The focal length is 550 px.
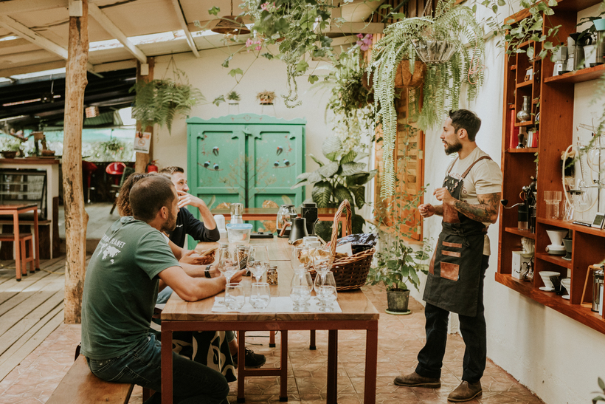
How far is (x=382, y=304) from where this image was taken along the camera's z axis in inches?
220

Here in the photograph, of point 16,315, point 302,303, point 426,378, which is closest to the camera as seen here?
point 302,303

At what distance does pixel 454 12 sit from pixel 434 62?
323 mm

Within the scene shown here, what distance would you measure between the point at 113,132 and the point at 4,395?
7609mm

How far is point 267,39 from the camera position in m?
2.94

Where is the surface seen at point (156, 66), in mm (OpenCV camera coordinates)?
(-2170, -2011, 8172)

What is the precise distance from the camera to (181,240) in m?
3.88

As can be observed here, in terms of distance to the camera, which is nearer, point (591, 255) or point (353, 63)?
point (591, 255)

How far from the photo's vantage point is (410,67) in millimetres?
3611

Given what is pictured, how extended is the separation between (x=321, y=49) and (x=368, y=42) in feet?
11.1

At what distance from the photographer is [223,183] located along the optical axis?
785 cm

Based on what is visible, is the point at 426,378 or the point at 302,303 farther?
the point at 426,378

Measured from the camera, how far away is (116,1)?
17.8 feet

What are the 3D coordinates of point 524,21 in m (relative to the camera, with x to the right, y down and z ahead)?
(1.26, -1.02, 3.08)

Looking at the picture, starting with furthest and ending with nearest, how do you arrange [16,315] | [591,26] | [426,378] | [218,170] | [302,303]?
[218,170], [16,315], [426,378], [591,26], [302,303]

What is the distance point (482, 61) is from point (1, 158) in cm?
690

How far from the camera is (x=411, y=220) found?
5751mm

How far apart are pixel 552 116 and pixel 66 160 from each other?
12.6ft

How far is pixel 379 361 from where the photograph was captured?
394cm

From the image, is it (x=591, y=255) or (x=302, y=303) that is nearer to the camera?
(x=302, y=303)

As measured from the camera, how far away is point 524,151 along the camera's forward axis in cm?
332

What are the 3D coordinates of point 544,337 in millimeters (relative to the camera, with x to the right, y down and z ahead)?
(1443, 804, 3230)

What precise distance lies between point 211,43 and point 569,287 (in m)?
6.32
